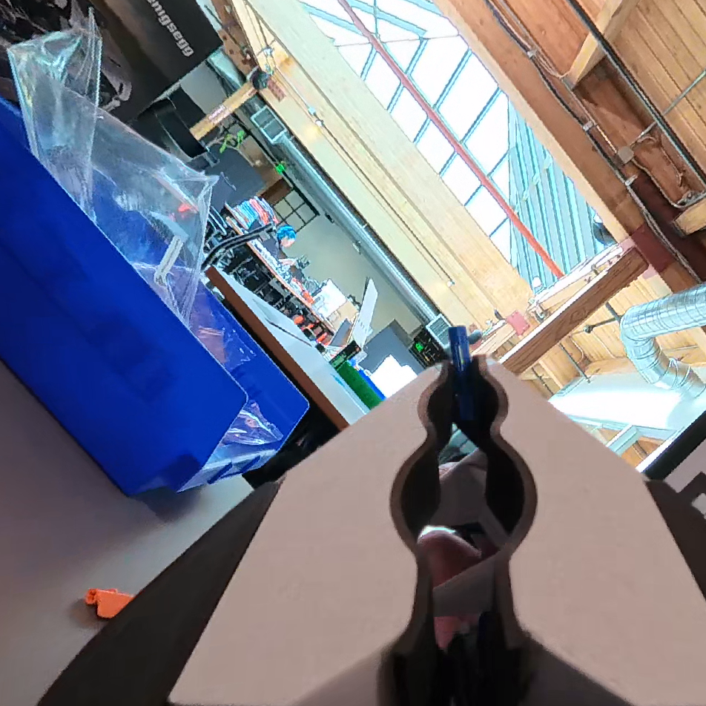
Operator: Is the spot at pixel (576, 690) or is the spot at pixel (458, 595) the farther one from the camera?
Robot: The spot at pixel (458, 595)
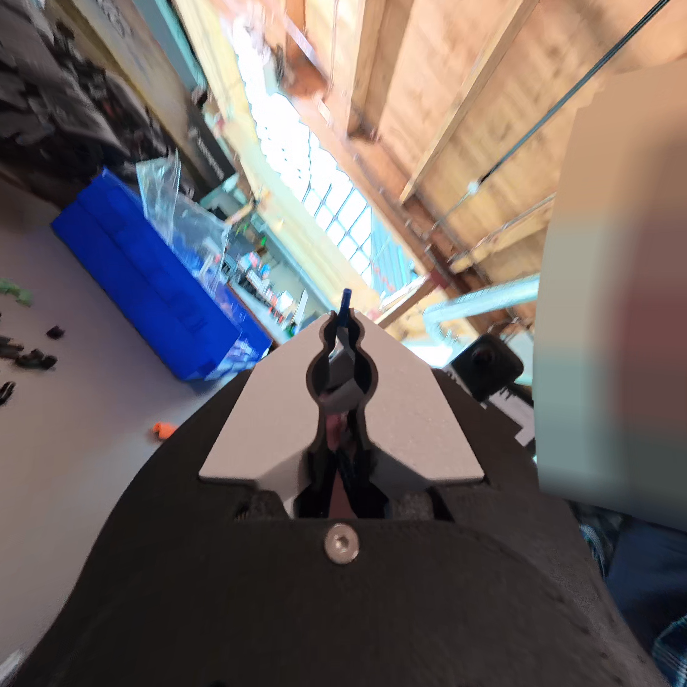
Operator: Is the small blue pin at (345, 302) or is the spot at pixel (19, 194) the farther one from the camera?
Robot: The spot at pixel (19, 194)
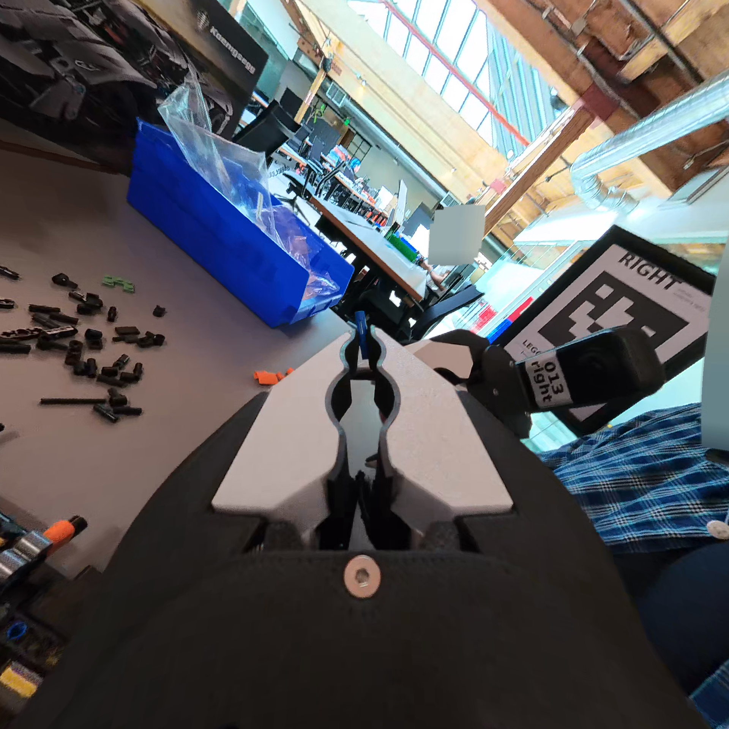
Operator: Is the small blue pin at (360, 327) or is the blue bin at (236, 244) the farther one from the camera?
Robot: The blue bin
